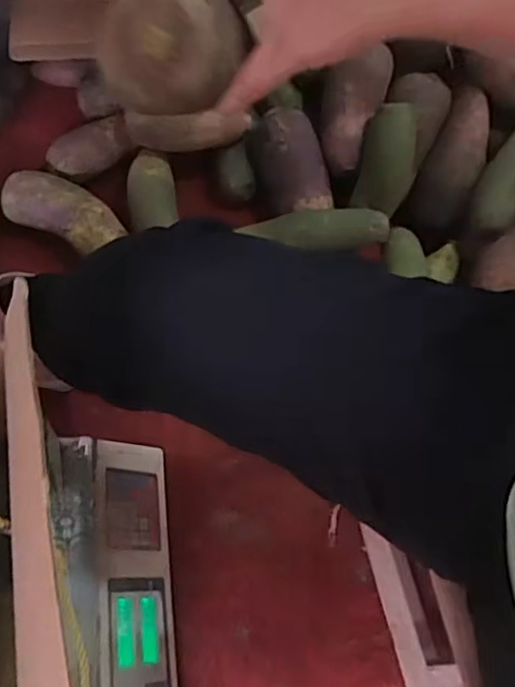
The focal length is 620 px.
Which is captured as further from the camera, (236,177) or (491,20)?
(236,177)

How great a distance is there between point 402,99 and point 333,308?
50.0cm

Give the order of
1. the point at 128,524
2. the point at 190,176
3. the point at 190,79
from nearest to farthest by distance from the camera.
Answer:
the point at 190,79 → the point at 128,524 → the point at 190,176

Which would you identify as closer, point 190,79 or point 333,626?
point 190,79

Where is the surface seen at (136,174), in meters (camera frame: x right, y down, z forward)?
(-0.157, -0.218, 0.771)

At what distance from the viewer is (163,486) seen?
2.235 ft

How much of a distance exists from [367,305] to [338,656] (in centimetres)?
45.1

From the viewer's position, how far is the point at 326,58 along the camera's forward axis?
35.2 cm

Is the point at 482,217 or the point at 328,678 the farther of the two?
the point at 482,217

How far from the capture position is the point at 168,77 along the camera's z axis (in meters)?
0.316

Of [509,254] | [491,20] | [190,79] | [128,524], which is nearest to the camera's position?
[190,79]

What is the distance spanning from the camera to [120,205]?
0.778m

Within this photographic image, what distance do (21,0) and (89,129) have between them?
8.23 inches

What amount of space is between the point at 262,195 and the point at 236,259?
19.34 inches

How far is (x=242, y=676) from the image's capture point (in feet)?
2.117

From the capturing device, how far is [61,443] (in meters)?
0.602

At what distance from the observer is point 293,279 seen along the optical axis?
0.367 m

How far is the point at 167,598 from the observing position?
0.642 meters

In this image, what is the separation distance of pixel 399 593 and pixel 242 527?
166 millimetres

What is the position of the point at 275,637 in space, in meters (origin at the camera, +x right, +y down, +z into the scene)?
(0.012, 0.296, 0.665)

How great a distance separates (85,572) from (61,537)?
0.129ft

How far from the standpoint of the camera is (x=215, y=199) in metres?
0.830

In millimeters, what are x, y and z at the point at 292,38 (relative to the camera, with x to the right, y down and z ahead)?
(17, -165, 335)
